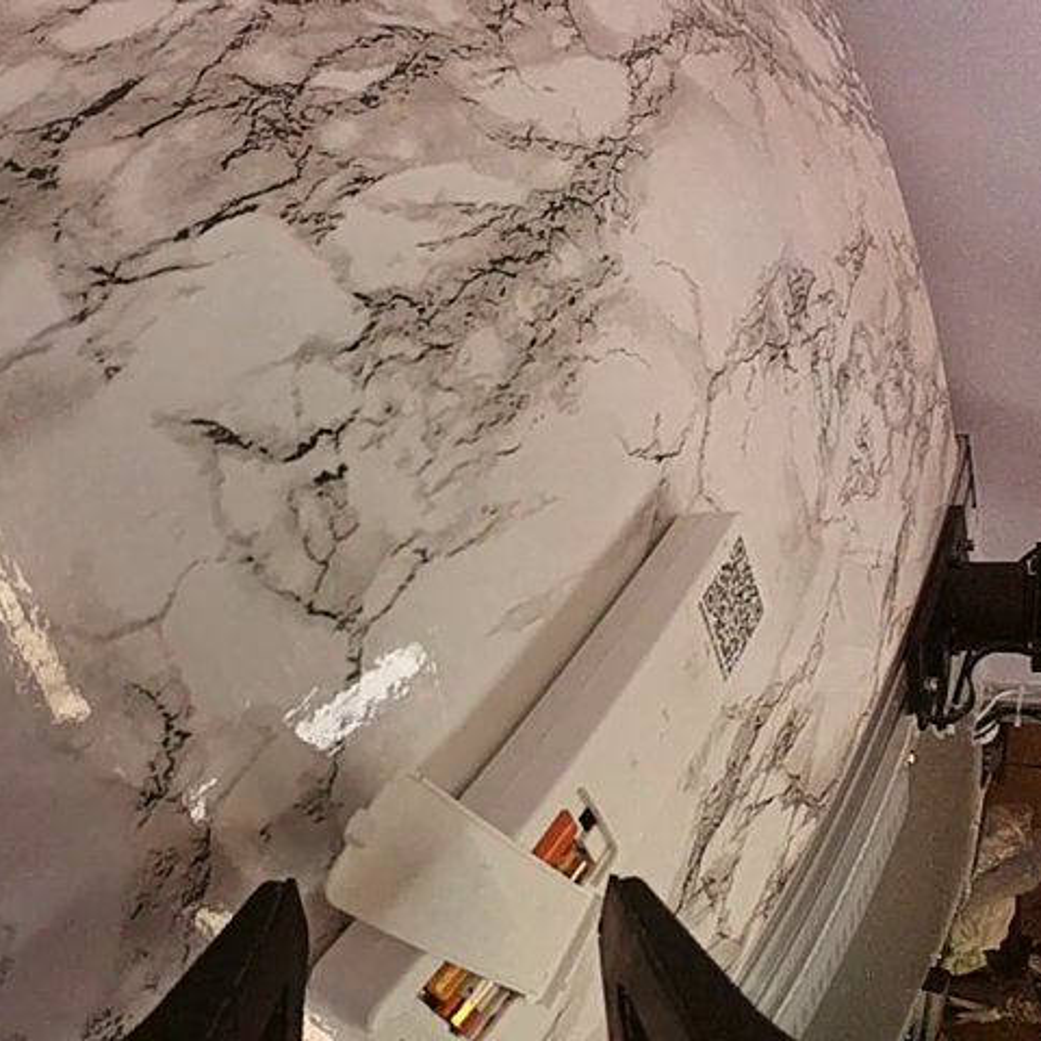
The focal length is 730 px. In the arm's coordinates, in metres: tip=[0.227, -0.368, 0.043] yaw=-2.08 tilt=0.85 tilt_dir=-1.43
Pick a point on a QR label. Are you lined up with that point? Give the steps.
QR label: pixel (731, 608)
Where the gripper would land if lowered vertically: (394, 887)
Gap right in the image: about 0.103 m
Gap up in the image: about 0.038 m
Image right, in the arm's axes = (cos(yaw), sin(yaw)) = (cos(-2.08), sin(-2.08)) = (-0.487, -0.873)
Image up, in the arm's axes = (-sin(yaw), cos(yaw)) = (0.873, -0.487)
Move = gap right * image right + gap up * image up = 0.103 * (-0.487, -0.873) + 0.038 * (0.873, -0.487) = (-0.017, -0.108) m
New position = tip + move = (0.227, -0.368) + (-0.017, -0.108) = (0.210, -0.476) m
Length of the move = sqrt((-0.017)^2 + (-0.108)^2) = 0.109 m
Lined up (within 0.02 m)? 0.109 >= 0.02, so no
